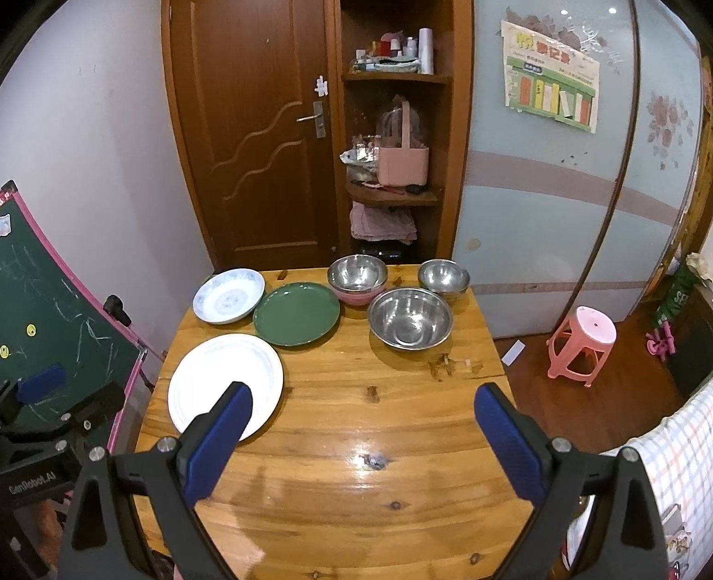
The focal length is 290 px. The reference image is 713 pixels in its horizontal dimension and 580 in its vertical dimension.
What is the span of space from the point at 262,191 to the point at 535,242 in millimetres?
1370

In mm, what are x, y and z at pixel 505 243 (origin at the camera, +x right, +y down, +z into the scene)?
(558, -180, 957)

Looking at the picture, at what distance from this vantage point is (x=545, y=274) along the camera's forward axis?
3.471 feet

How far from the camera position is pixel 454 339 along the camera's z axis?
1.674ft

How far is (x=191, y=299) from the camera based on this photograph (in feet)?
4.79

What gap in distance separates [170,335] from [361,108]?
146.5 cm

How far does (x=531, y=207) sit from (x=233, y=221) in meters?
1.54

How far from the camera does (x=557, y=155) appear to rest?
71.1cm

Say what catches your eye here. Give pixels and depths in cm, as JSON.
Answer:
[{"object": "big bowl", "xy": [410, 317], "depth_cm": 53.8}, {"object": "small bowl", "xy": [444, 275], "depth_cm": 59.2}]

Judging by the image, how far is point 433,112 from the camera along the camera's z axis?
773mm

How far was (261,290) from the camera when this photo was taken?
60.1cm

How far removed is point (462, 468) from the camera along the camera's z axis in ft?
1.07

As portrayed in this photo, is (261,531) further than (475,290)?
No

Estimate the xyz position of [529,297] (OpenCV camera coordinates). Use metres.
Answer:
(0.804, 0.028, 1.149)

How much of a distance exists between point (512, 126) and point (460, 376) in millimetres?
751

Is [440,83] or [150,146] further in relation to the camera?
[150,146]

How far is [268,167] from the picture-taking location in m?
1.37

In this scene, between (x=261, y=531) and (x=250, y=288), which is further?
(x=250, y=288)
